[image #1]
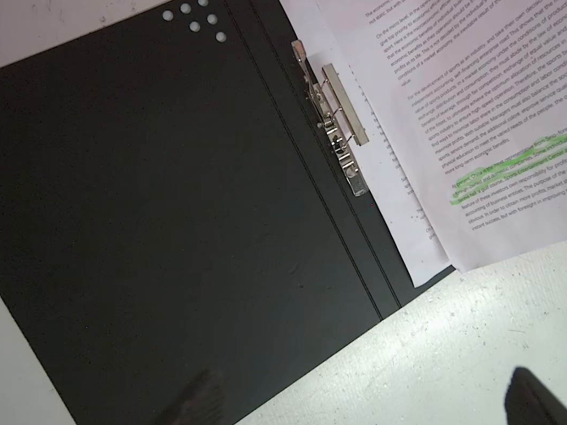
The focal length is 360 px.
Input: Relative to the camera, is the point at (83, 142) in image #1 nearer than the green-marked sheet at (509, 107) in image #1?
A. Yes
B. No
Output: B
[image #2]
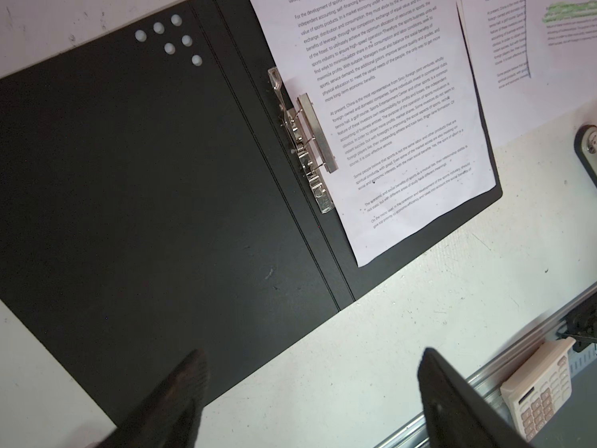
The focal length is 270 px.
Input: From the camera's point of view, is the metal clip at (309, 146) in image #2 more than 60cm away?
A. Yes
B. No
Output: B
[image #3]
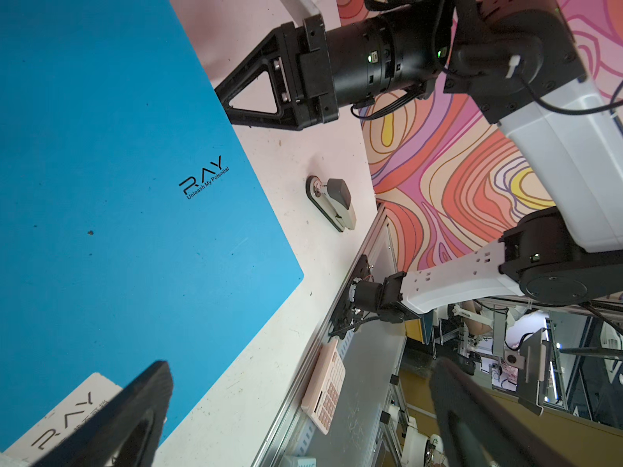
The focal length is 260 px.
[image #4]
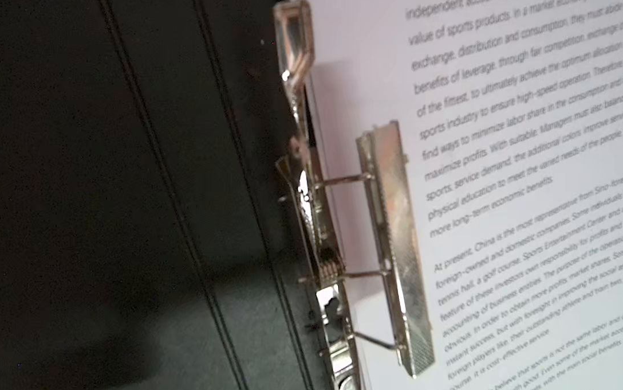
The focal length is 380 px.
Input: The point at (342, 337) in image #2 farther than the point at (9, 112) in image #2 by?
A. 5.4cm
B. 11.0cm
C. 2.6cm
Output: B
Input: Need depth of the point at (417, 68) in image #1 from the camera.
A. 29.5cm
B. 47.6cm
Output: A
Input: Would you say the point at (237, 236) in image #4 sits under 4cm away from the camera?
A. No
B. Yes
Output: A
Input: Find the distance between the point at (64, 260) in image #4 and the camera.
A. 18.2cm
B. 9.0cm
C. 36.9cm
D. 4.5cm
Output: B
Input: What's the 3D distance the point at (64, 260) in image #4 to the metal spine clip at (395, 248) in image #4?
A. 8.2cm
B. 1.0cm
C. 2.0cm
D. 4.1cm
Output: A
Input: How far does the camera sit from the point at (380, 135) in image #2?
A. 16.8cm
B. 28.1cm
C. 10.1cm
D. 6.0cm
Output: B
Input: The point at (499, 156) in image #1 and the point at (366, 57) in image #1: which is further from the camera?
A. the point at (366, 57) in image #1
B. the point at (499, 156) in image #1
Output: A
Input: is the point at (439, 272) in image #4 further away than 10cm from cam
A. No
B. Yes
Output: B
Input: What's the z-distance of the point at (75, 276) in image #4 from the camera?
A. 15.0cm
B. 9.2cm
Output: B
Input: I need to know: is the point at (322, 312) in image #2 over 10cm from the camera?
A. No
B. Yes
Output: B
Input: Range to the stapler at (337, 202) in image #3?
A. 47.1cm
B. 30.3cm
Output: A
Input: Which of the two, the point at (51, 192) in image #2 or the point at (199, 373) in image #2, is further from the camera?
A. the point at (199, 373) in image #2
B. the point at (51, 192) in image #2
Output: B
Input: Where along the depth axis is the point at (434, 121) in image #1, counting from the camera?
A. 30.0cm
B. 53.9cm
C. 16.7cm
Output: A
